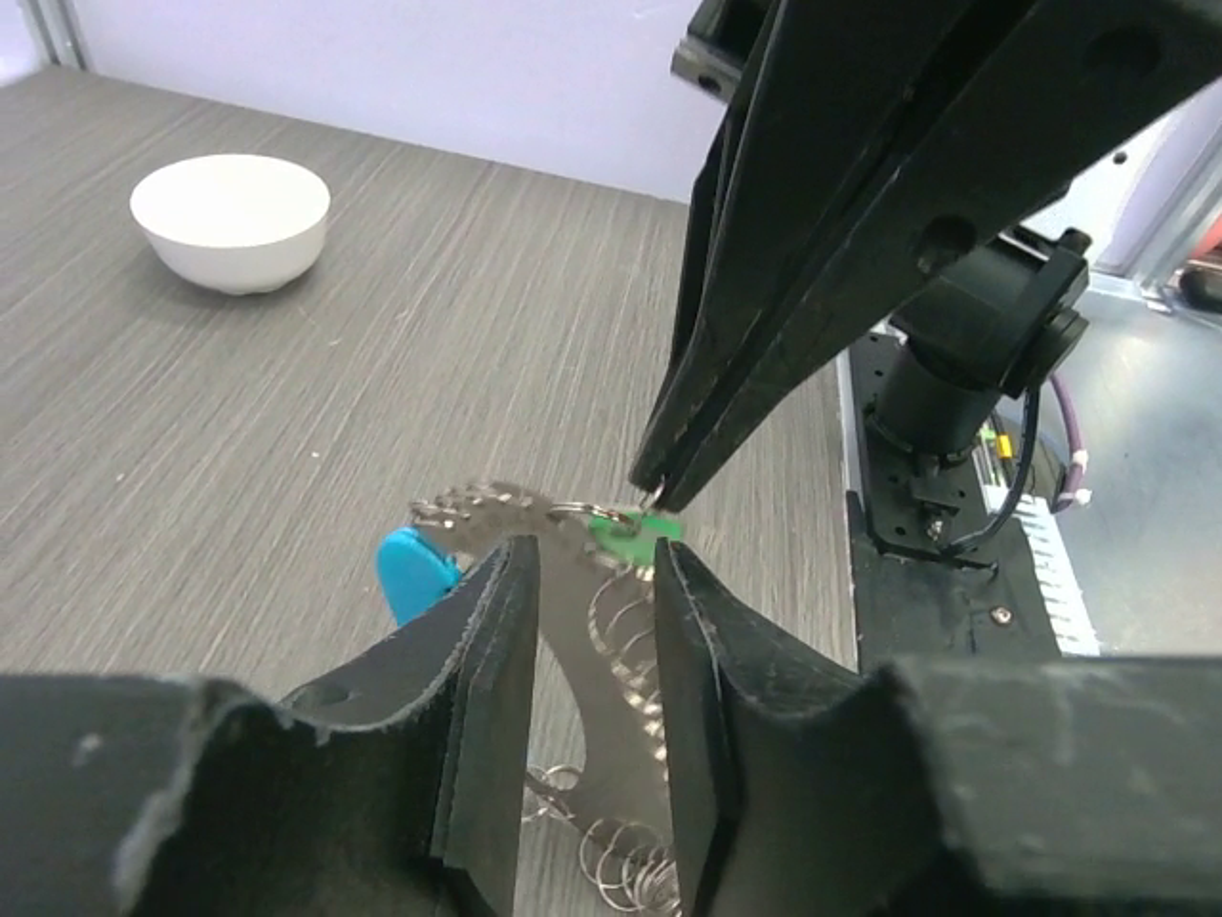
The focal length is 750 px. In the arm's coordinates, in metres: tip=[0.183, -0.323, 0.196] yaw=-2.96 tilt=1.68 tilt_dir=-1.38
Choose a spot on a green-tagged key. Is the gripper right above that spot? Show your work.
Green-tagged key: pixel (631, 545)
Spot straight below the gripper: (546, 862)
Error right in the picture ≈ 0.010 m
Error up in the picture ≈ 0.015 m
Picture right, in the arm's axes = (cos(yaw), sin(yaw)) = (cos(-2.96), sin(-2.96)) = (-0.984, -0.181)
Picture up, in the arm's axes = (-sin(yaw), cos(yaw)) = (0.181, -0.984)
Move = error right × picture right + error up × picture up = 0.010 × (-0.984, -0.181) + 0.015 × (0.181, -0.984) = (-0.007, -0.017) m
Goal = tip + move = (0.183, -0.323) + (-0.007, -0.017) = (0.176, -0.340) m
Length of the move = √((-0.007)² + (-0.017)²) = 0.018 m
Lined up (within 0.02 m)? 0.018 < 0.02, so yes
